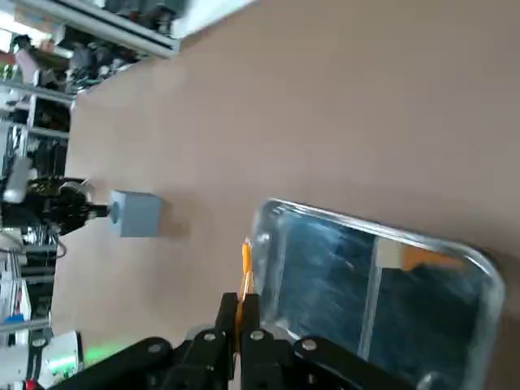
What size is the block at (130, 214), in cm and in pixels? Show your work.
Real size ≈ 10.6 cm
Edge pixels: (110, 213), (159, 216)
Size in the image = sqrt((159 - 110)^2 + (216 - 213)^2) = 49 px
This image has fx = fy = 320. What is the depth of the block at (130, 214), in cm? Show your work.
Distance = focal length * real size / size in the image = 320 * 10.6 / 49 = 69.2 cm
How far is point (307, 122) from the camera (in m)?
0.388
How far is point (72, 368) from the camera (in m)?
1.054
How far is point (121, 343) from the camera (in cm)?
81.2
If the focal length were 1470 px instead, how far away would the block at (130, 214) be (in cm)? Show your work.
Distance = focal length * real size / size in the image = 1470 * 10.6 / 49 = 318.0 cm
